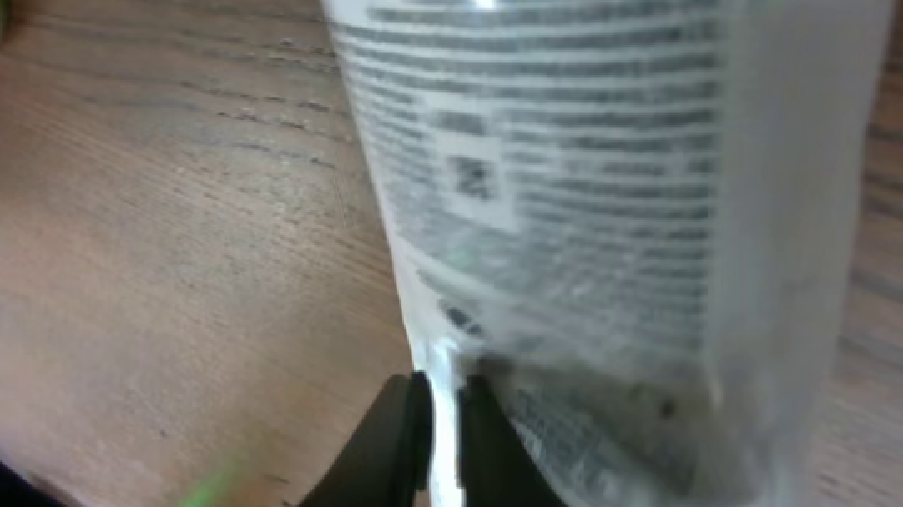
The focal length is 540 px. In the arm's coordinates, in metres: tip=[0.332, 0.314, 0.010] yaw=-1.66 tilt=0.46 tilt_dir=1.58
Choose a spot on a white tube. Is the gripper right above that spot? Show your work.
White tube: pixel (613, 60)
Where the gripper would land: (457, 371)
Offset right in the picture ≈ 0.021 m
Offset up in the picture ≈ 0.060 m
Picture right, in the arm's axes = (cos(yaw), sin(yaw)) = (cos(-1.66), sin(-1.66)) = (-0.089, -0.996)
Picture up, in the arm's axes = (-sin(yaw), cos(yaw)) = (0.996, -0.089)
Move = offset right · picture right + offset up · picture up = 0.021 · (-0.089, -0.996) + 0.060 · (0.996, -0.089) = (0.058, -0.026) m
New position = tip + move = (0.332, 0.314) + (0.058, -0.026) = (0.390, 0.288) m
Length of the move = √(0.058² + (-0.026)²) = 0.064 m
Lined up (within 0.02 m)? 0.064 ≥ 0.02, so no
